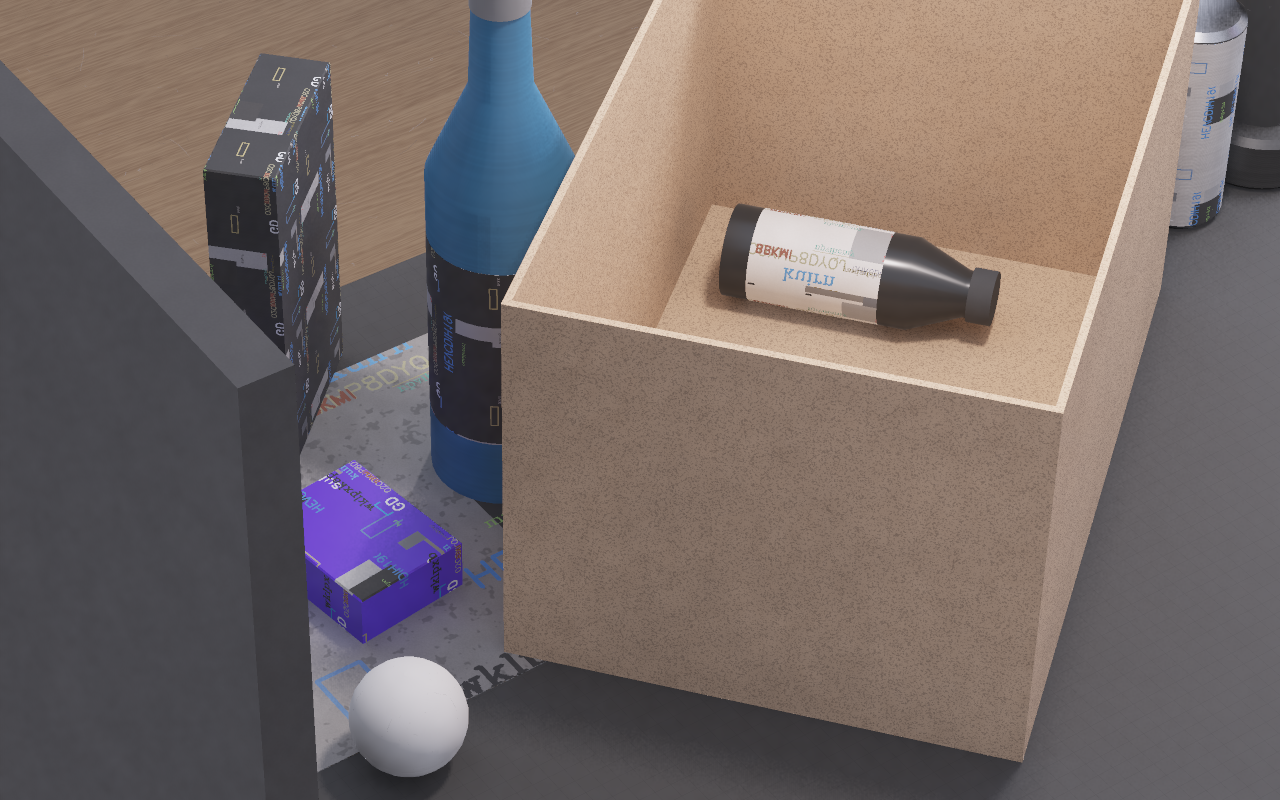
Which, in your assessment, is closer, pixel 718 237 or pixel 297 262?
pixel 297 262

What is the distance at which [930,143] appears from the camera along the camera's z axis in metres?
2.07

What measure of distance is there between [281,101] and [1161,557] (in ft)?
1.64

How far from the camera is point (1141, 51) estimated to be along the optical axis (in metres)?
1.99

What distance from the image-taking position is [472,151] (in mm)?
1820

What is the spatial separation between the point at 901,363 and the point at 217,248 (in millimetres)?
389

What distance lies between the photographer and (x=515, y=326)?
1727 mm

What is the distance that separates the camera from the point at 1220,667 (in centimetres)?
186.4

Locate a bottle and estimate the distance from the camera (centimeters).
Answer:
[850,271], 202.6 centimeters

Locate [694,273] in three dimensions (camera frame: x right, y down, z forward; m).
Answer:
(0.030, -0.070, 2.089)

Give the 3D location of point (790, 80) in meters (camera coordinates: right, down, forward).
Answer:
(0.082, -0.175, 2.068)

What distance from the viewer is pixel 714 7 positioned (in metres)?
2.04

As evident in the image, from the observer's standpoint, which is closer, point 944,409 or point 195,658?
point 195,658

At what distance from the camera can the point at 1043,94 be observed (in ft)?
6.65

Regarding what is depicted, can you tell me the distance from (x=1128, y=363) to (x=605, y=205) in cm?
29.9

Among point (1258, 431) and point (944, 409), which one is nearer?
point (944, 409)

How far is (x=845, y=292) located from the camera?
2029mm

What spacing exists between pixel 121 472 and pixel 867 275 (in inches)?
32.56
